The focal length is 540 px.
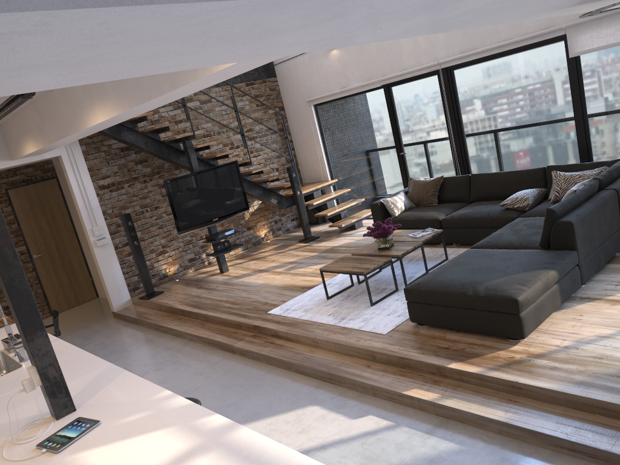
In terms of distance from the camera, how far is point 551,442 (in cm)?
293

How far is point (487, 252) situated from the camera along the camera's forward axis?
4668mm

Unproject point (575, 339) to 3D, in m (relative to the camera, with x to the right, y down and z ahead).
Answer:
(1.79, 0.67, 3.62)

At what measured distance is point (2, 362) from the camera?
4172 millimetres

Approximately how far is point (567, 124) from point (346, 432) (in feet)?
15.2

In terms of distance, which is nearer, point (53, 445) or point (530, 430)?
point (53, 445)

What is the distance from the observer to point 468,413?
10.9 ft

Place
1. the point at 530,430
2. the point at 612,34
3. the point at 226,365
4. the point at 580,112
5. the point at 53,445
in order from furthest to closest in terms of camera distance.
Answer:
1. the point at 580,112
2. the point at 612,34
3. the point at 226,365
4. the point at 530,430
5. the point at 53,445

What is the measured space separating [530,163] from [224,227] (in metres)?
4.68

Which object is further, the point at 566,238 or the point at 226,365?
the point at 226,365

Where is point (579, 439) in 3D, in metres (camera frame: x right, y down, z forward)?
(1.42, 1.05, 2.83)

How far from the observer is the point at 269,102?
367 inches

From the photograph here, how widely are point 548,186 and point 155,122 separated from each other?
545cm

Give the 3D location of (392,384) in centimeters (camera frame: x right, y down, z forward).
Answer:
(59, 103, 383)

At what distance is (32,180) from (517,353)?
7.73 m

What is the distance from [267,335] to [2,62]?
15.0ft

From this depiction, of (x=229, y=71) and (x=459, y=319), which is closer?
(x=229, y=71)

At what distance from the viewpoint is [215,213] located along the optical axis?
7.56 meters

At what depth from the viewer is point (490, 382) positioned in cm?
346

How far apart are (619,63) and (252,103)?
547 centimetres

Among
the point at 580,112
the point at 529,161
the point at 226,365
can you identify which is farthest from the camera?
the point at 529,161

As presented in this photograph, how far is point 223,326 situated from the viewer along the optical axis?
5910mm

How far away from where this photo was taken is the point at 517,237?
486cm
